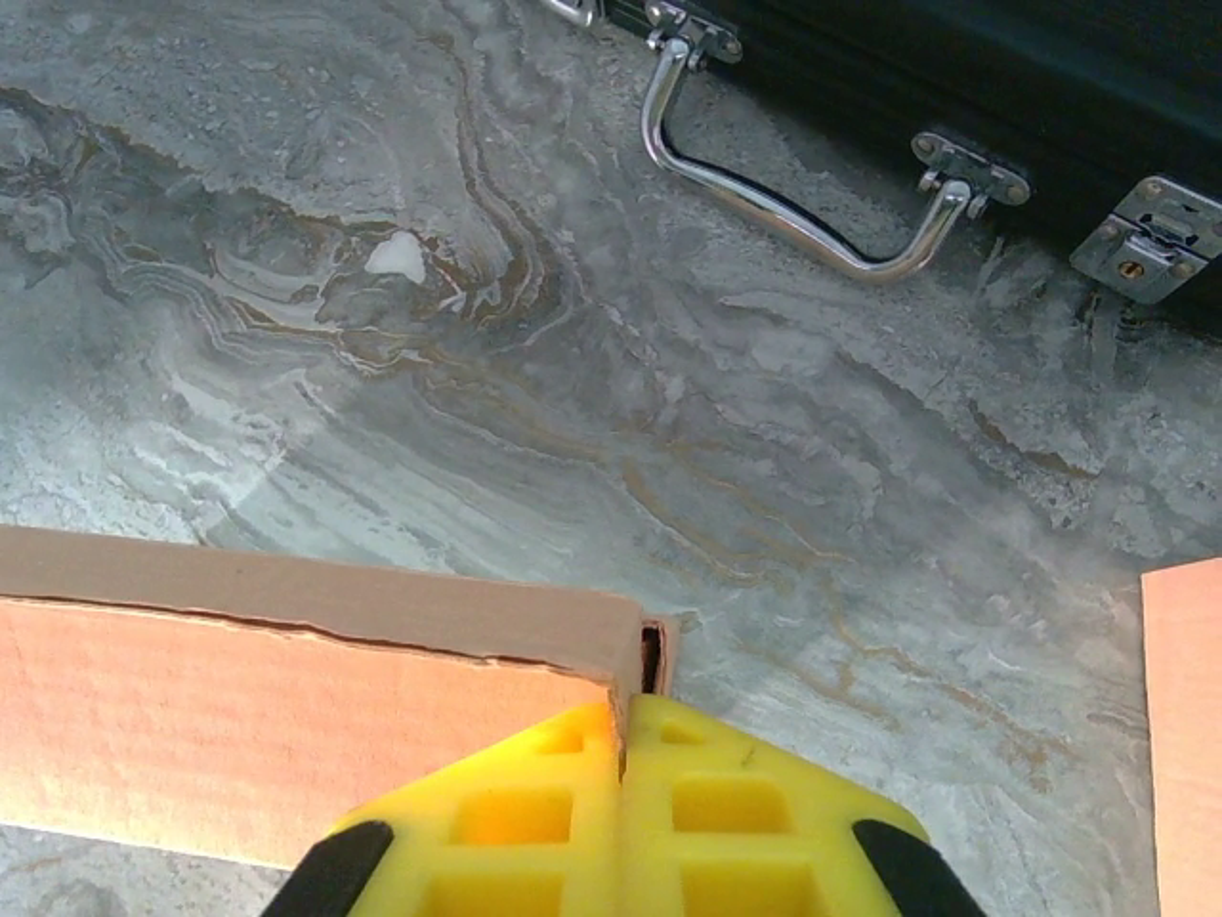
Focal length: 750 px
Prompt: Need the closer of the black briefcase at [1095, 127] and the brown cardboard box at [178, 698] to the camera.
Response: brown cardboard box

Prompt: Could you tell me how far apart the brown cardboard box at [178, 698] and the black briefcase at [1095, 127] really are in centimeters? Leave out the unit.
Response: 22.7

